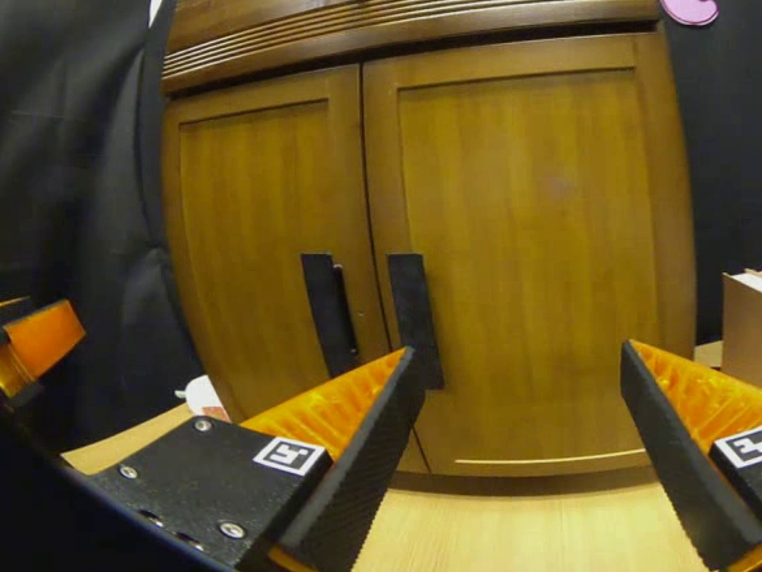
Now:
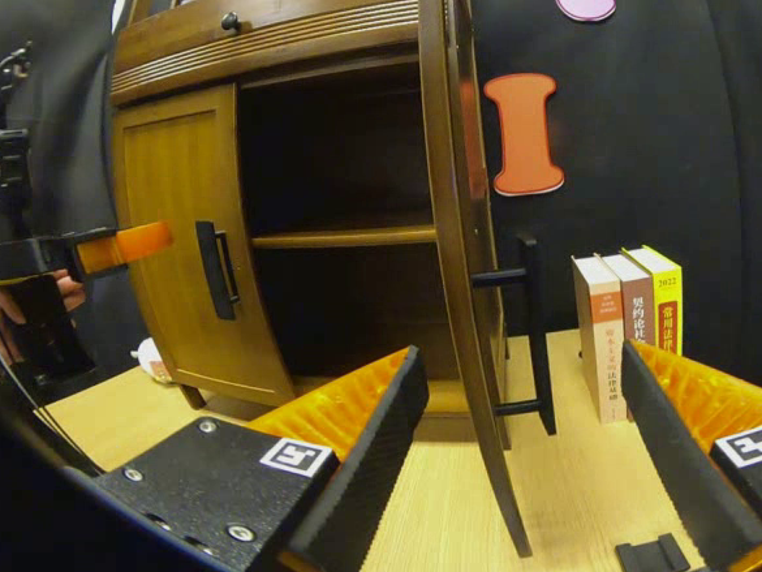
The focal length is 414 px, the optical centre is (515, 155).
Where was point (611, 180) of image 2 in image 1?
[726, 190]
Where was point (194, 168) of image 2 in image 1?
[290, 173]
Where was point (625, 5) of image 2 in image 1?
[726, 11]
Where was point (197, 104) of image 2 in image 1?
[297, 92]
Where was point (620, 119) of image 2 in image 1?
[731, 127]
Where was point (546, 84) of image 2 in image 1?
hidden
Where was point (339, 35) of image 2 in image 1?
[524, 7]
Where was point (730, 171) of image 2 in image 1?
out of view
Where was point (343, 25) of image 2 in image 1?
out of view
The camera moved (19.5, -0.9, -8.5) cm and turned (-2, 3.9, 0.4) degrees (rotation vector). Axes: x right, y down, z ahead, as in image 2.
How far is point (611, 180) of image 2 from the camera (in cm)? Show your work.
Same point in image 1: (726, 190)
Lens distortion: too large to triangulate
Depth by eye: about 102.2 cm
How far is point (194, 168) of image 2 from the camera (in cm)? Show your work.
Same point in image 1: (290, 173)
Lens distortion: too large to triangulate
Depth by eye: about 46.0 cm
